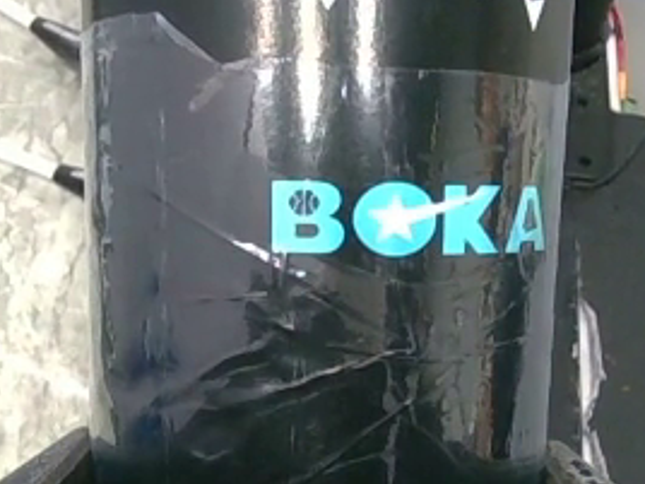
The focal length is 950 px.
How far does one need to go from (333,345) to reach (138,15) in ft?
0.135

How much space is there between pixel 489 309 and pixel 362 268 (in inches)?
0.65

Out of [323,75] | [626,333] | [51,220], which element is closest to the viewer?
[323,75]

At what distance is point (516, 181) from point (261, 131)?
0.097 ft

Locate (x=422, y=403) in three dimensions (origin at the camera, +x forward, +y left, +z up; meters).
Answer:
(0.103, -0.011, -0.018)

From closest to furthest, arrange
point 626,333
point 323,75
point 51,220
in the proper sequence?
point 323,75 → point 626,333 → point 51,220

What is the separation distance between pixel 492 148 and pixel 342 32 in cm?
2.0

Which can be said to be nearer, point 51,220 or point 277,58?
point 277,58

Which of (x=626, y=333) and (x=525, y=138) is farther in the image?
(x=626, y=333)

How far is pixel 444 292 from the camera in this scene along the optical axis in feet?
0.337

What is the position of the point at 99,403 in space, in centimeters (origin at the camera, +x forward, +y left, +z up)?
(11.8, 2.8, -2.0)

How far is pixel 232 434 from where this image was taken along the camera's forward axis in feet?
0.339

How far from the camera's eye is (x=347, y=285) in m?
0.100

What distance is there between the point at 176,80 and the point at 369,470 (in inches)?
1.84

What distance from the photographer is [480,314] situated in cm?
10.5

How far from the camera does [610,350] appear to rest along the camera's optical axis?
40.5cm

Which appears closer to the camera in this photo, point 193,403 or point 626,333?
point 193,403

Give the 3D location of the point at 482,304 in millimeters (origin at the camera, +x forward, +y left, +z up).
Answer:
(105, -18, -7)

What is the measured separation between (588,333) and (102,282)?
32.9 centimetres

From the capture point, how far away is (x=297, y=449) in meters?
0.102

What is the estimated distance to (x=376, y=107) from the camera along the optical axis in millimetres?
99

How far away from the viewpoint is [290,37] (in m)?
0.098

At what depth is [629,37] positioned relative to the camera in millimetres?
527
